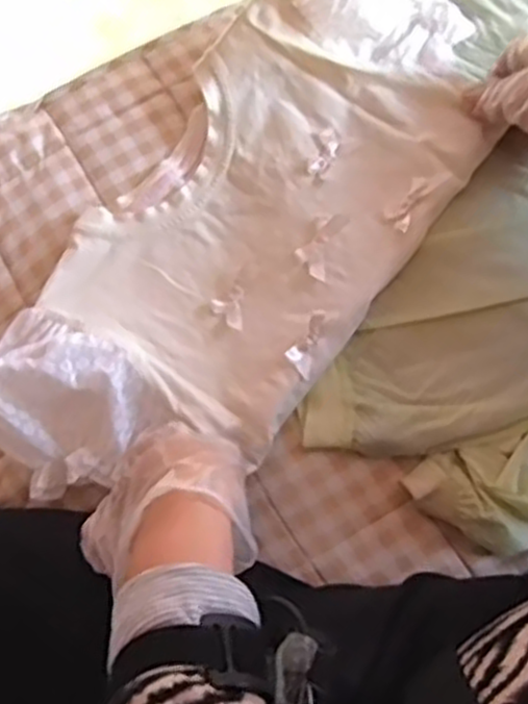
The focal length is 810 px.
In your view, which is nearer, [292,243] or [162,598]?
[162,598]

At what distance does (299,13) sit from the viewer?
581 mm

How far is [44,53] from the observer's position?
134.7cm

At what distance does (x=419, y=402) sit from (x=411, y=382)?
0.052 ft

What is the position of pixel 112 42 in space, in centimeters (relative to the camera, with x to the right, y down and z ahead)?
(-24.8, -50.8, 136.3)

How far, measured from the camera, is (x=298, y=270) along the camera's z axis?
547 mm

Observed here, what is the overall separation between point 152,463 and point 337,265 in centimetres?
19.2

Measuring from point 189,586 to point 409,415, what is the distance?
0.221m

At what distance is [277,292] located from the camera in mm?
549

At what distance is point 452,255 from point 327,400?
13.2 centimetres

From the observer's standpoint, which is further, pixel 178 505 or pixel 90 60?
pixel 90 60

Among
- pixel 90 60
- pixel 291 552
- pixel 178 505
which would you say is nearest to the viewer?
pixel 178 505

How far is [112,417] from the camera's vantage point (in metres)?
0.534

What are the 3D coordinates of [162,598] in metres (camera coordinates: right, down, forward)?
(-0.044, 0.107, 0.348)

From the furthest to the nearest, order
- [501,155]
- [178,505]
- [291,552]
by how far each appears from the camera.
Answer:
[501,155] > [291,552] > [178,505]

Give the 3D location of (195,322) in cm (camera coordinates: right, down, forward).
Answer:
(-4.7, -2.0, 55.9)

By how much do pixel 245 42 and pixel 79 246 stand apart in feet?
0.611

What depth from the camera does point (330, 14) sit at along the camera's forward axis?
22.77 inches

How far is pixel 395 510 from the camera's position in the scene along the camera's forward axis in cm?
53.1

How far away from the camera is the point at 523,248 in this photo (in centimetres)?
55.9

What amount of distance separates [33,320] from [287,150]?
0.211m

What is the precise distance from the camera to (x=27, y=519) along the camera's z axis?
57.4 cm

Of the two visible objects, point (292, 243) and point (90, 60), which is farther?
point (90, 60)
